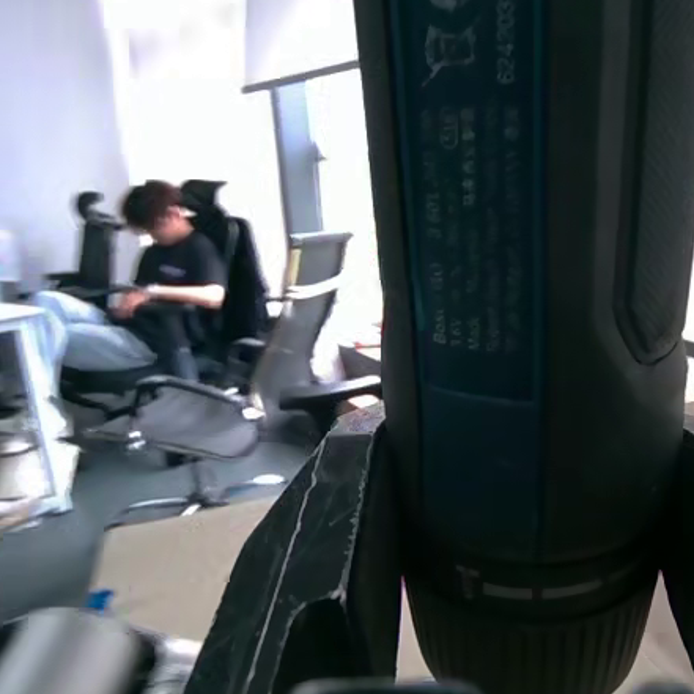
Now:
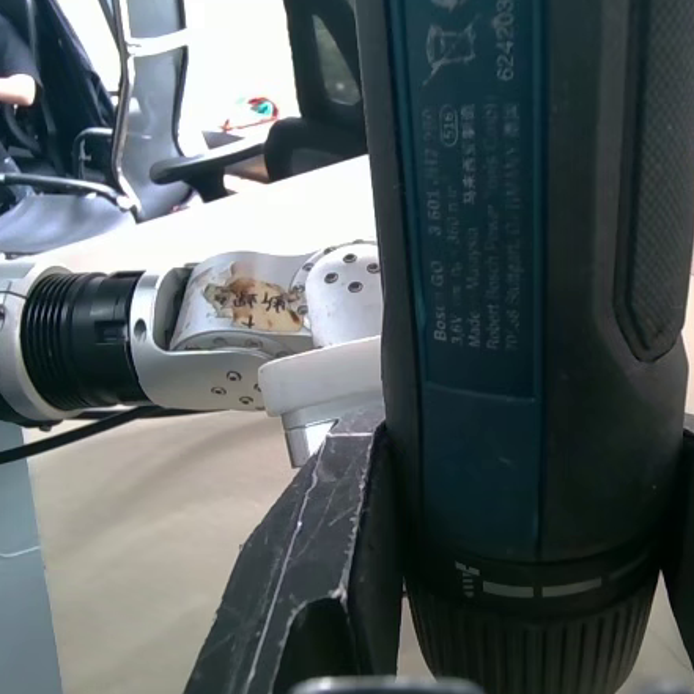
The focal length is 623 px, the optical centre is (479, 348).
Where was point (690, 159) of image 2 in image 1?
on the gripper
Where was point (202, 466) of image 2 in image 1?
out of view
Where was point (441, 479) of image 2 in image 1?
on the gripper
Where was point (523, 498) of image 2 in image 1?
on the gripper
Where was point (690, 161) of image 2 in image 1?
on the gripper
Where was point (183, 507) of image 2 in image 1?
out of view
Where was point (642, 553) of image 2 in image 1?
on the gripper
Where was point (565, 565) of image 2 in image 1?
on the gripper
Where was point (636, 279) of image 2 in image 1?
on the gripper
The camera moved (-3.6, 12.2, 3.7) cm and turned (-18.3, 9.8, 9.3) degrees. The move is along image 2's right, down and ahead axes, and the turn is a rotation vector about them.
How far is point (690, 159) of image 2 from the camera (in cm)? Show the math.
Same point in image 1: it moves with the camera, so can't triangulate
Depth by eye ≈ 6.4 cm
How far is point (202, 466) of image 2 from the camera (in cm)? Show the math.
Same point in image 1: out of view, so can't triangulate
Depth by eye ≈ 31.5 cm
